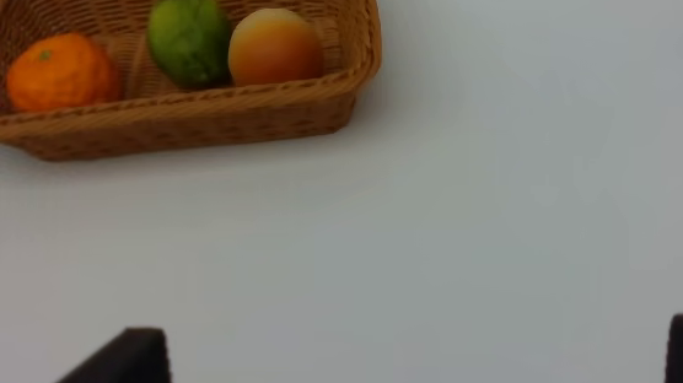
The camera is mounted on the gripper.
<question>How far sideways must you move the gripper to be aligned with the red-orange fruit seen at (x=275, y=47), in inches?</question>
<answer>3 inches left</answer>
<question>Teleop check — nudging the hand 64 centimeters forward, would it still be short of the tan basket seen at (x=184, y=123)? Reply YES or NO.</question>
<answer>NO</answer>
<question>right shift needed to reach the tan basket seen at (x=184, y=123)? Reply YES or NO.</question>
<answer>NO</answer>
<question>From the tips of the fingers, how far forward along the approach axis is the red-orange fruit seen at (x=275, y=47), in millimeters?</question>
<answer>Approximately 416 millimeters</answer>
